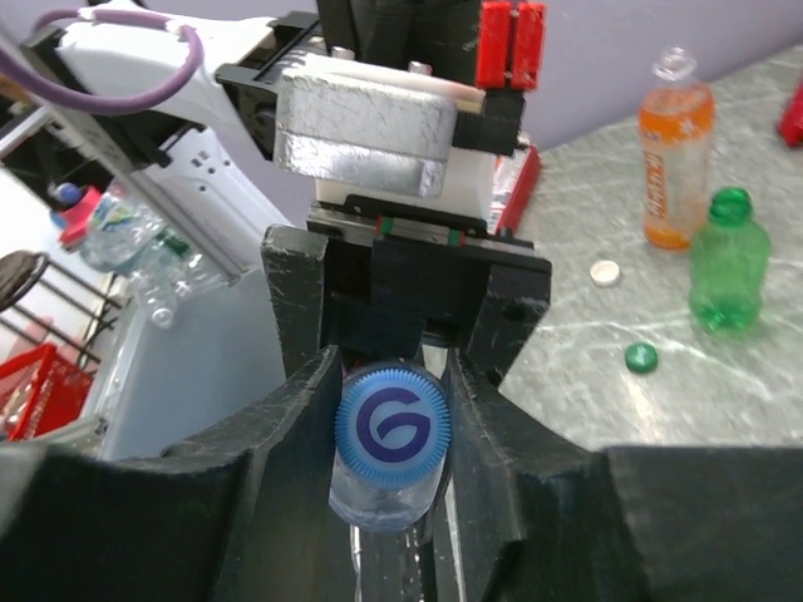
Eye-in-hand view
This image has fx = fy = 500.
From what you can see on screen, is the green cap at (x=640, y=356) up or down from the orange bottle at (x=675, y=116)? -> down
Which way, left or right, should the green cap at (x=640, y=356) be dragged across the image to reach the blue cap at (x=392, y=420)? -> left
What depth direction, closer to the camera or farther from it, takes the orange bottle at (x=675, y=116) to the blue cap at (x=392, y=420)? -> closer
To put the green bottle at (x=732, y=247) where the blue cap at (x=392, y=420) is, should it go right or left in the photo? -> left
